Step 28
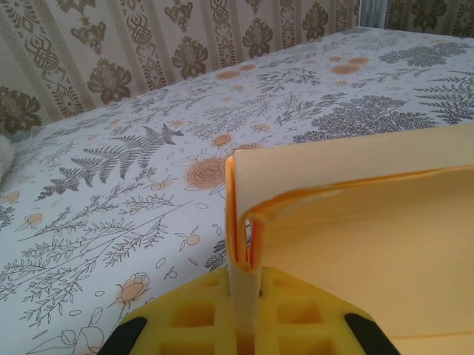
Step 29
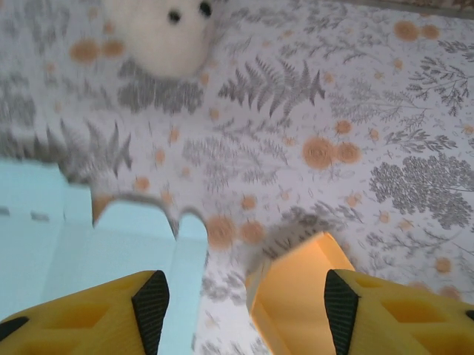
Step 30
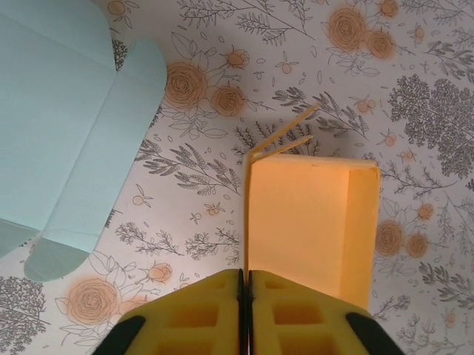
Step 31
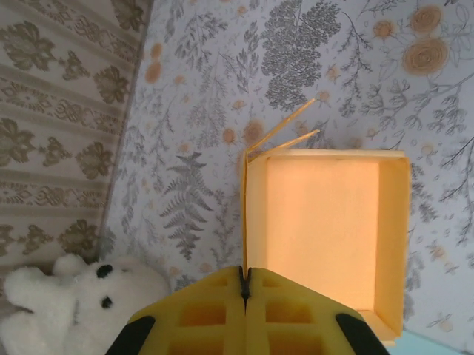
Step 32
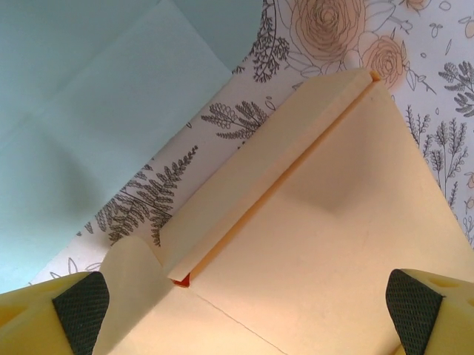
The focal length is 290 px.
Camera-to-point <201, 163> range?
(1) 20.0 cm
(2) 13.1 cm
2
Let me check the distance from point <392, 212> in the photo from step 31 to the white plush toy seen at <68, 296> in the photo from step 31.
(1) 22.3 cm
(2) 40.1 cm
2
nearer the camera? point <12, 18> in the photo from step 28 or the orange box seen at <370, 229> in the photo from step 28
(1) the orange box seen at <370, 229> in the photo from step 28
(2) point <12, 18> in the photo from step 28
1
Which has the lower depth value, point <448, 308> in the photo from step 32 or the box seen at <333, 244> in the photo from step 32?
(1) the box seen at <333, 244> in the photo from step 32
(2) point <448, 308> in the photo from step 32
2
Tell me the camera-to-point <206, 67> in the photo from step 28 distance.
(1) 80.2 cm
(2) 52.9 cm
2
